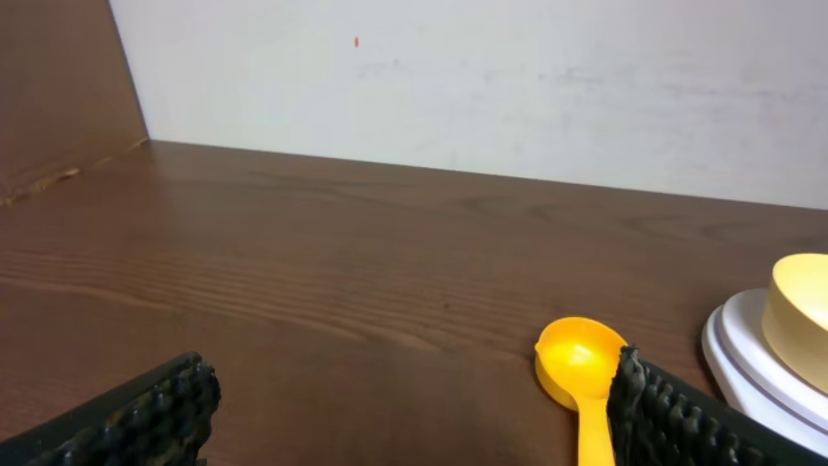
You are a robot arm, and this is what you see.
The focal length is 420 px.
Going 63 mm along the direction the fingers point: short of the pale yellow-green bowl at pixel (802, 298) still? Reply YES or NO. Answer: YES
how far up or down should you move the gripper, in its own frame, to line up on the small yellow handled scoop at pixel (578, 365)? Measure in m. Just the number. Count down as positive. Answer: 0.152
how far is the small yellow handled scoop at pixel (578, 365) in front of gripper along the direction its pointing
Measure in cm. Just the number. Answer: 16.5
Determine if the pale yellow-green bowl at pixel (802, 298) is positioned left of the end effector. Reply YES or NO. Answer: NO
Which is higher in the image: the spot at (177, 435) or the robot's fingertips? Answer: the robot's fingertips
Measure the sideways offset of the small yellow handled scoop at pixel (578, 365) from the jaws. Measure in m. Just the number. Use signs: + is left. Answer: -0.120
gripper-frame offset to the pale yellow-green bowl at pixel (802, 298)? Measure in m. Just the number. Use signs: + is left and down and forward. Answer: (-0.237, 0.076, 0.142)
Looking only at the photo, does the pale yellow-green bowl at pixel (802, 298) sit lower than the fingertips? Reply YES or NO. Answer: NO
